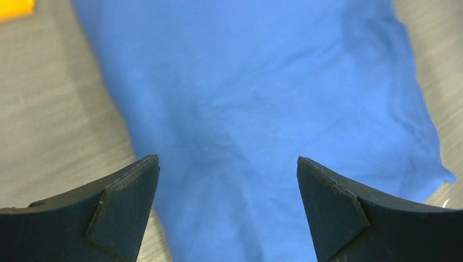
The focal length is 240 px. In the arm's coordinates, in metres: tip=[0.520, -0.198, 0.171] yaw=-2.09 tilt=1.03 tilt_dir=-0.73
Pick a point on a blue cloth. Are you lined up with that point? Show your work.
Blue cloth: at (254, 83)
Where the gripper would land if it went straight down: (201, 161)
Offset right in the picture ≈ 0.055 m
Offset up in the picture ≈ 0.080 m
Picture right, in the arm's axes = (cos(yaw), sin(yaw)) = (cos(-2.09), sin(-2.09)) = (-0.496, -0.868)
Picture up, in the arm's axes = (-sin(yaw), cos(yaw)) = (0.868, -0.496)
Move = offset right * picture right + offset up * picture up = 0.055 * (-0.496, -0.868) + 0.080 * (0.868, -0.496) = (0.042, -0.087) m
Goal = tip + move = (0.520, -0.198) + (0.042, -0.087) = (0.562, -0.285) m
Distance to move = sqrt(0.042^2 + (-0.087)^2) = 0.097 m
Lined up (within 0.02 m)? 0.097 >= 0.02, so no
